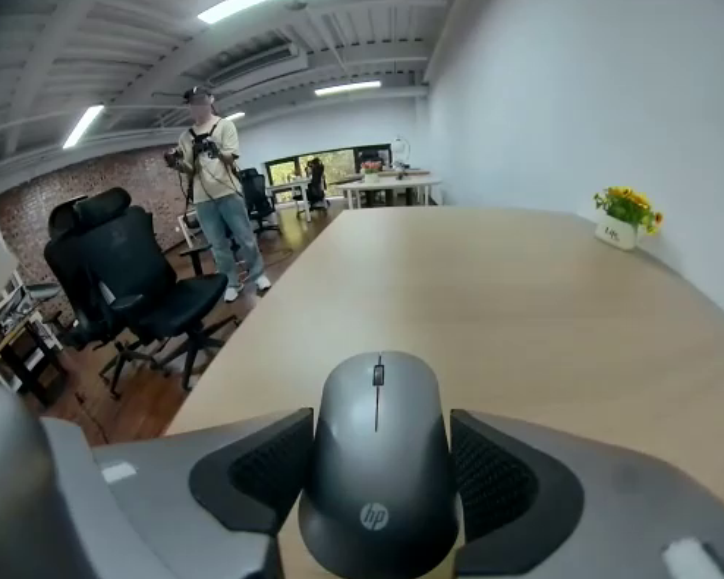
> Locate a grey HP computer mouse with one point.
375,468
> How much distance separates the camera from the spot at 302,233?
3.66 m
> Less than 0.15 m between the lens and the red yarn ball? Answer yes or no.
Can't see any red yarn ball
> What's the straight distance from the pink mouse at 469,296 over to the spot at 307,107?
Not in the image
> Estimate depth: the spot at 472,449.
0.06 m
